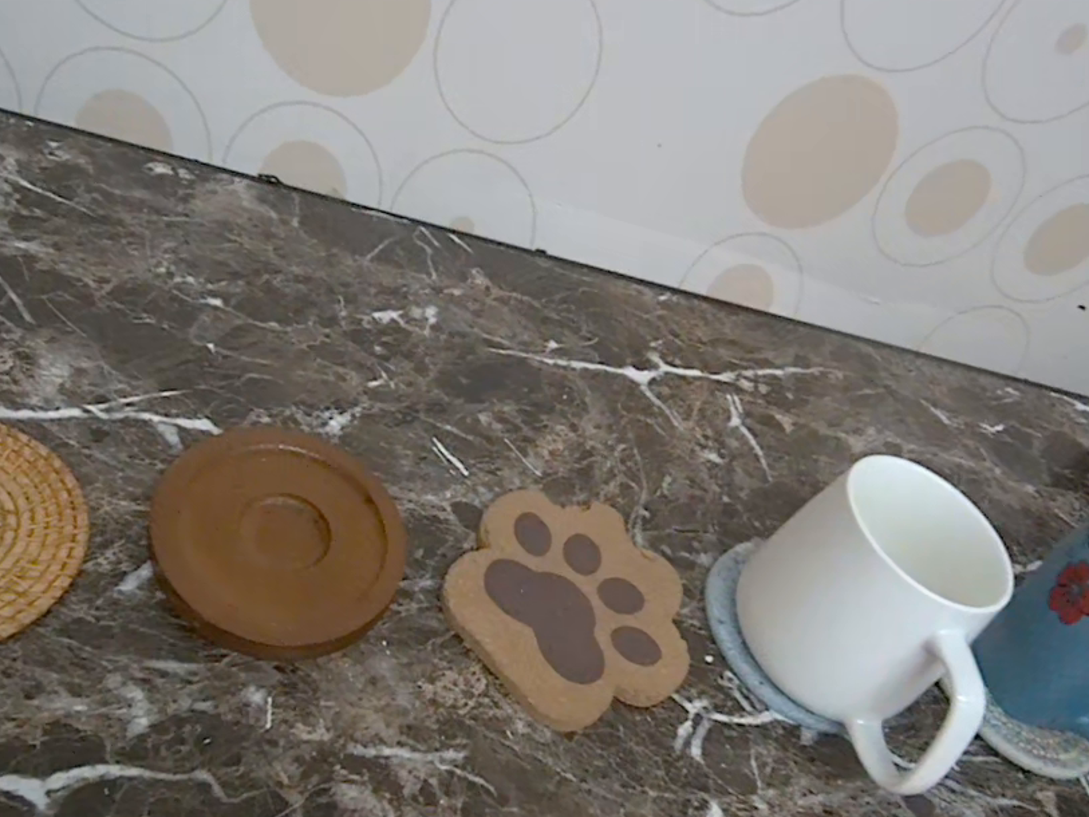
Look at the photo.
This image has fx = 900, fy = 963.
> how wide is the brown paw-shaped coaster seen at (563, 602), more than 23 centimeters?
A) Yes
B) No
B)
